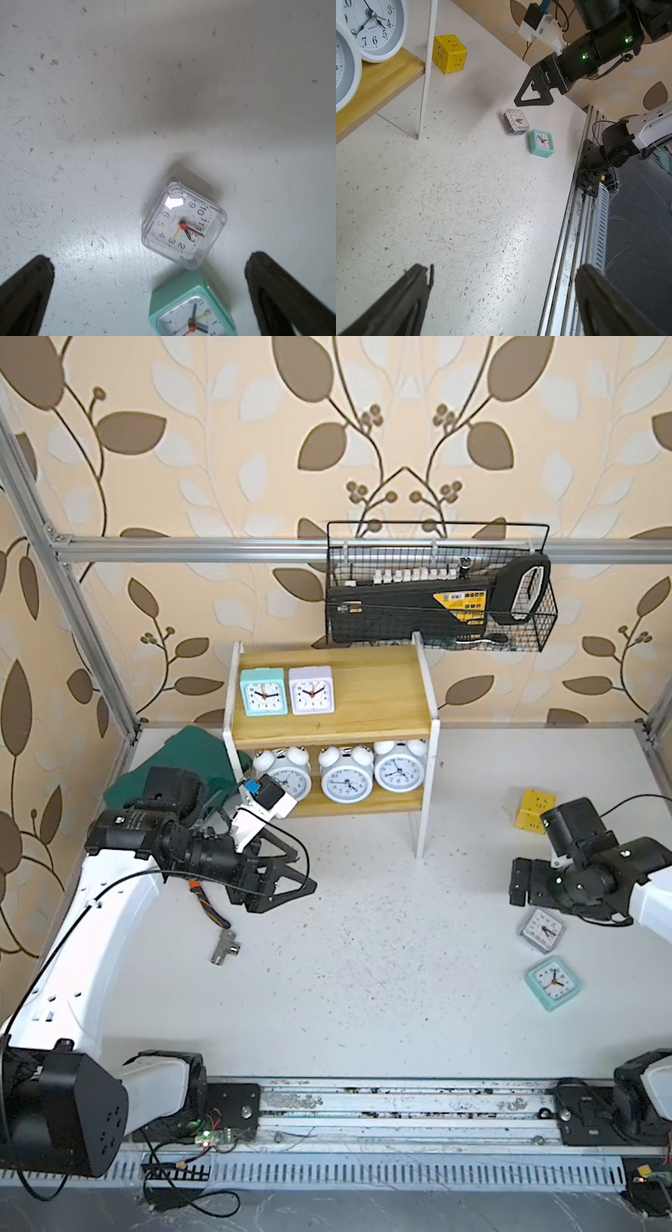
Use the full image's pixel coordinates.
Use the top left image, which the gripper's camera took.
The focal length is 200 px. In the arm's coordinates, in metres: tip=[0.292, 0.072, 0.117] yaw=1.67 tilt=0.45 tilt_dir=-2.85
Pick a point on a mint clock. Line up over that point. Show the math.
Mint clock: pixel (192, 307)
Where the gripper would land: (155, 212)
Offset right in the picture ≈ 0.035 m
Offset up in the picture ≈ -0.086 m
Picture right, in the arm's axes = (cos(yaw), sin(yaw)) = (cos(1.67), sin(1.67)) = (-0.099, 0.995)
Picture up, in the arm's axes = (-sin(yaw), cos(yaw)) = (-0.995, -0.099)
Move = offset right × picture right + offset up × picture up = 0.035 × (-0.099, 0.995) + (-0.086) × (-0.995, -0.099) = (0.082, 0.043) m
Goal = tip + move = (0.292, 0.072) + (0.082, 0.043) = (0.374, 0.115) m
Length of the move = √(0.082² + 0.043²) = 0.093 m
Lined up to begin with (within 0.02 m)? 0.093 ≥ 0.02, so no
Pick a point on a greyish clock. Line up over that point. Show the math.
Greyish clock: pixel (185, 222)
Where the gripper would land: (155, 212)
Offset right in the picture ≈ 0.026 m
Offset up in the picture ≈ -0.010 m
Picture right, in the arm's axes = (cos(yaw), sin(yaw)) = (cos(1.67), sin(1.67)) = (-0.099, 0.995)
Picture up, in the arm's axes = (-sin(yaw), cos(yaw)) = (-0.995, -0.099)
Move = offset right × picture right + offset up × picture up = 0.026 × (-0.099, 0.995) + (-0.010) × (-0.995, -0.099) = (0.007, 0.027) m
Goal = tip + move = (0.292, 0.072) + (0.007, 0.027) = (0.299, 0.099) m
Length of the move = √(0.007² + 0.027²) = 0.028 m
Lined up to begin with (within 0.02 m)? 0.028 ≥ 0.02, so no
